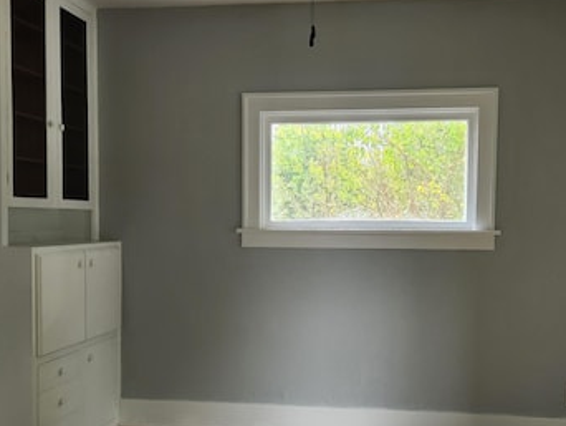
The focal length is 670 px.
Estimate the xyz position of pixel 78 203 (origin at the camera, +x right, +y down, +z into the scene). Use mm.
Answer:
(-1165, -48, 3962)

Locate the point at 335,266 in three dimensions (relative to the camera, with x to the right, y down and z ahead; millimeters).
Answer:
(308, 313, 3901)

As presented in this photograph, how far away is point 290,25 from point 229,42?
0.38 m

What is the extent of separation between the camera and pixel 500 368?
12.1ft

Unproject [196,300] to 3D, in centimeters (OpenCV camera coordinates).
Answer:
(-52, 54, 408)

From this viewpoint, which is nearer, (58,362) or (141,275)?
(58,362)

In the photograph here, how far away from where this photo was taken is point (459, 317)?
373 centimetres

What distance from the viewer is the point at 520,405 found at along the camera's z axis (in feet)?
12.0

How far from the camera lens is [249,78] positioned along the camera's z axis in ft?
13.2

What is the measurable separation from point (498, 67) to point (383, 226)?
1092mm

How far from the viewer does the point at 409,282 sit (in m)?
3.80

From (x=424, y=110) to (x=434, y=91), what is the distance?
116mm

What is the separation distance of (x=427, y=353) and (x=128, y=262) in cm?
189

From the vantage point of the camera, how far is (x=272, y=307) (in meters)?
3.98

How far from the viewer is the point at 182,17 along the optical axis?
413cm

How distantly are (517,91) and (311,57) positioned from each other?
118cm

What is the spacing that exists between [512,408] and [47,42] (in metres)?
3.24

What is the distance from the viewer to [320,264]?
3920mm

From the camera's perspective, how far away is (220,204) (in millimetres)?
4055
